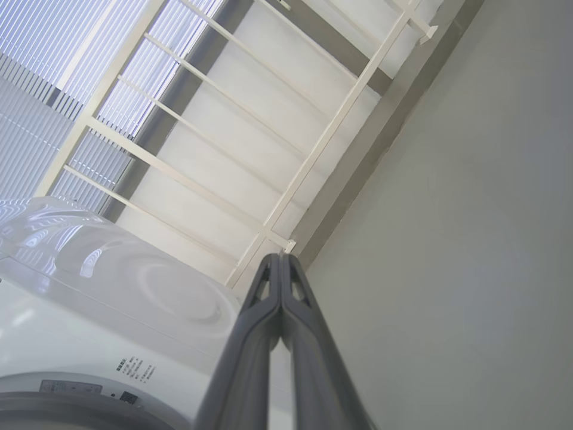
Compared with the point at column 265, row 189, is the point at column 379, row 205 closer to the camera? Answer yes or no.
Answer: yes
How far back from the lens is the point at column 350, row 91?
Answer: 1.3 m
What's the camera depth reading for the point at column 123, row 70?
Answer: 1.1 m
